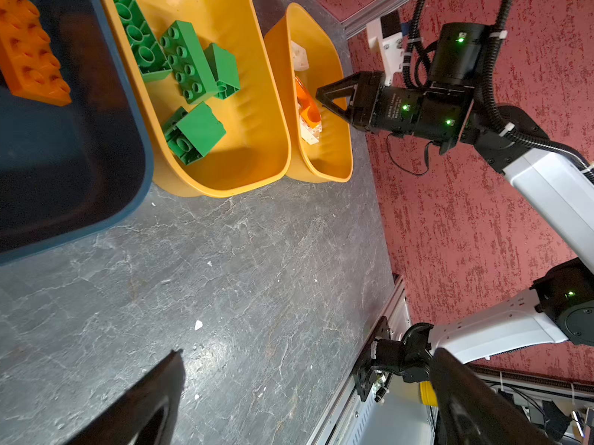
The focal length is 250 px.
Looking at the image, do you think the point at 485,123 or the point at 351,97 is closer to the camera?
the point at 485,123

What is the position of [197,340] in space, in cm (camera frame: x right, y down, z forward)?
(-10.1, 11.3, 26.0)

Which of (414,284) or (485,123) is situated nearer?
(485,123)

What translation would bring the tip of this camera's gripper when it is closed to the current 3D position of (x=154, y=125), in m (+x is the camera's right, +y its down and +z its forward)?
(-0.108, -0.116, 0.091)

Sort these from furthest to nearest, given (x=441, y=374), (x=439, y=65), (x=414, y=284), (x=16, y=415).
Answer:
(x=414, y=284), (x=439, y=65), (x=16, y=415), (x=441, y=374)

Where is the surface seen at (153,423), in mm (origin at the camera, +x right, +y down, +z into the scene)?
(-46, 61, 83)

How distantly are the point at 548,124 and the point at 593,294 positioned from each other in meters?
0.432

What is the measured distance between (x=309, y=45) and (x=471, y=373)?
1.627 feet

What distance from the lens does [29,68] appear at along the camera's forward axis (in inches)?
6.73

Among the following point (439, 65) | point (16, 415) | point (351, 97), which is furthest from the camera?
point (351, 97)

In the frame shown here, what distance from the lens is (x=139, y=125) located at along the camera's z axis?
17.8cm

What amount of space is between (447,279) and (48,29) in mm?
889

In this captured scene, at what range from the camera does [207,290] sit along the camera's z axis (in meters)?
0.276

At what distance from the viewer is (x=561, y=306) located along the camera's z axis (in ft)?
1.011

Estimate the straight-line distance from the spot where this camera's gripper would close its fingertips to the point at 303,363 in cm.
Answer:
32.7

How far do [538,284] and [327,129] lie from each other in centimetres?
41.2

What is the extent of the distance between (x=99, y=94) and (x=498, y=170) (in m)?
0.412

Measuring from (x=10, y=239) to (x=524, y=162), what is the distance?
47.3 centimetres

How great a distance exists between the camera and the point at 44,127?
18.7 cm

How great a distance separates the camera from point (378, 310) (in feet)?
2.088

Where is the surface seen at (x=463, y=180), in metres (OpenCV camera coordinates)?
(0.450, -0.107, 0.653)

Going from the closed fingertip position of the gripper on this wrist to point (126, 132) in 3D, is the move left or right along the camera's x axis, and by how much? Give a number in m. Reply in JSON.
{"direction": "left", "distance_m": 0.126}

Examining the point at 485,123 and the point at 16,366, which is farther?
the point at 485,123

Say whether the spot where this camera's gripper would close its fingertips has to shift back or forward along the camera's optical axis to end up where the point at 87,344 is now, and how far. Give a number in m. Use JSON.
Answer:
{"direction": "forward", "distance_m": 0.099}

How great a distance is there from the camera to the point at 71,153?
0.197m

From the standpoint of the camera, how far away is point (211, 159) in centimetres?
29.4

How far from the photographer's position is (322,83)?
0.486 m
